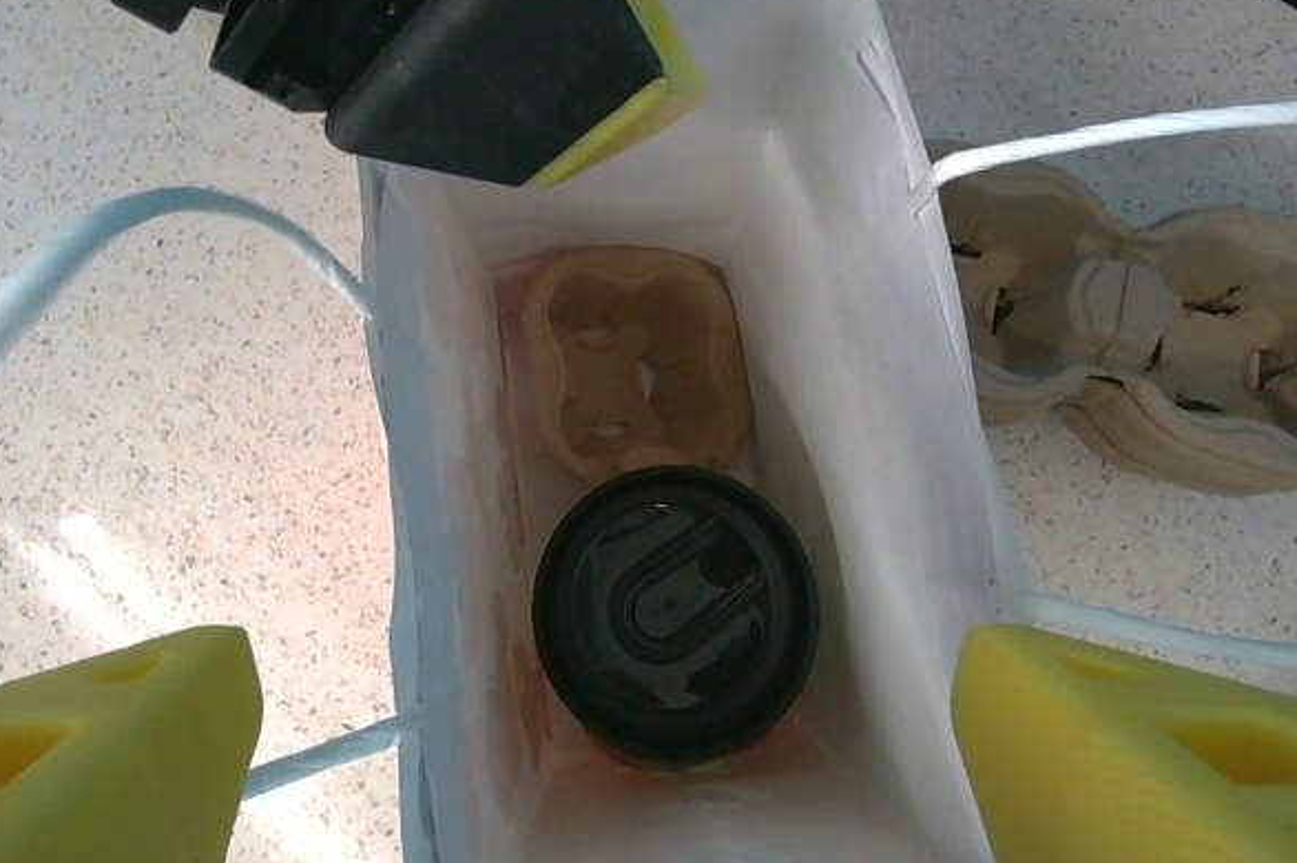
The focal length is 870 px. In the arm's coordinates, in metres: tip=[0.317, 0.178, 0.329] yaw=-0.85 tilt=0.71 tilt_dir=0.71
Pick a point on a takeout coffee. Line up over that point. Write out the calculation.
Takeout coffee: at (678, 614)
Spot straight below the gripper: (597, 606)
Offset right in the picture ~ 0.024 m
Offset up in the picture ~ -0.003 m
Picture right, in the arm's axes = (cos(yaw), sin(yaw)) = (cos(-0.85), sin(-0.85)) = (0.660, -0.751)
Picture up, in the arm's axes = (-sin(yaw), cos(yaw)) = (0.751, 0.660)
Move = offset right * picture right + offset up * picture up = 0.024 * (0.660, -0.751) + (-0.003) * (0.751, 0.660) = (0.014, -0.020) m
Goal = tip + move = (0.317, 0.178) + (0.014, -0.020) = (0.331, 0.158) m
Distance to move = sqrt(0.014**2 + (-0.020)**2) = 0.024 m
Already lined up (within 0.02 m)? 0.024 >= 0.02, so no
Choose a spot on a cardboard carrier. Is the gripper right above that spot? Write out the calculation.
Cardboard carrier: at (625, 357)
Spot straight below the gripper: (597, 606)
Offset right in the picture ~ 0.014 m
Offset up in the picture ~ 0.109 m
Picture right, in the arm's axes = (cos(yaw), sin(yaw)) = (cos(-0.85), sin(-0.85)) = (0.660, -0.751)
Picture up, in the arm's axes = (-sin(yaw), cos(yaw)) = (0.751, 0.660)
Move = offset right * picture right + offset up * picture up = 0.014 * (0.660, -0.751) + 0.109 * (0.751, 0.660) = (0.091, 0.061) m
Goal = tip + move = (0.317, 0.178) + (0.091, 0.061) = (0.408, 0.239) m
Distance to move = sqrt(0.091**2 + 0.061**2) = 0.110 m
Lined up (within 0.02 m)? 0.110 >= 0.02, so no
